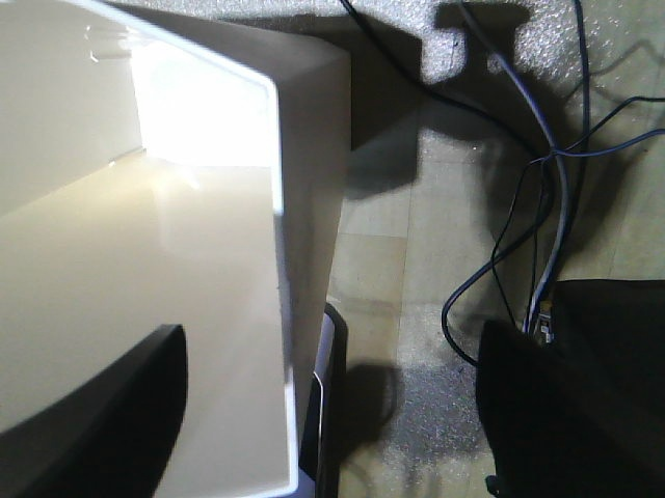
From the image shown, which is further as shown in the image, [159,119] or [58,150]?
[159,119]

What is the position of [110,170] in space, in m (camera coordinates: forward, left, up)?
(0.578, 0.248, 0.068)

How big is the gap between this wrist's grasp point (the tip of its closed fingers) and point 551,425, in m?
0.05

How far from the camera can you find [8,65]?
0.40 meters

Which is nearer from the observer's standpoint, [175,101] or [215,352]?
[215,352]

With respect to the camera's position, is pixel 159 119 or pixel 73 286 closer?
pixel 73 286

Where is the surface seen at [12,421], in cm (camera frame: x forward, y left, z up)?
(24.7, 15.2, -9.1)

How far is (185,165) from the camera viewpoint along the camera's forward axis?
2.157 ft

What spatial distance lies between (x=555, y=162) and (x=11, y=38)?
1.917 feet

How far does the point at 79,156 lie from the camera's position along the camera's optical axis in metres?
0.54

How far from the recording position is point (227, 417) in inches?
10.88

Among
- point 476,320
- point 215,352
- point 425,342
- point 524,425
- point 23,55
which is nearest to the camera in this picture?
point 524,425

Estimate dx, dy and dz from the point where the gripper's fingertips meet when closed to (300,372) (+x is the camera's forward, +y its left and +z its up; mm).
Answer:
(110, 14, -33)

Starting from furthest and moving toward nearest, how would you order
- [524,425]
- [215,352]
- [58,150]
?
1. [58,150]
2. [215,352]
3. [524,425]

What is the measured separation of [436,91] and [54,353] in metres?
0.51

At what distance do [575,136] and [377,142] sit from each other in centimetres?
24.2

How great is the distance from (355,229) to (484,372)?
1.974ft

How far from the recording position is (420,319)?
741 mm

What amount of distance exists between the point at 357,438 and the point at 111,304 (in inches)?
23.33

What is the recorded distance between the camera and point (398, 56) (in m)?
0.62

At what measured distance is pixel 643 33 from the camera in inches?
22.74

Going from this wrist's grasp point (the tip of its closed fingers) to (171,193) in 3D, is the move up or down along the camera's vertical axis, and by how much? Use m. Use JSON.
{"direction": "up", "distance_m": 0.071}

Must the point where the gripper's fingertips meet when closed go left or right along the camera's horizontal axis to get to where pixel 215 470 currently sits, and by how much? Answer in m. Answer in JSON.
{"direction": "left", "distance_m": 0.054}

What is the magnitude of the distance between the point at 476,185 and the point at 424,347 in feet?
0.82

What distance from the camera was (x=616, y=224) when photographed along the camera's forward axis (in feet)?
2.08

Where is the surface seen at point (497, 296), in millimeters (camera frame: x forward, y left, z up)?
(728, -231, -91)

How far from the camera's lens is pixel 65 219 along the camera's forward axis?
1.513 ft
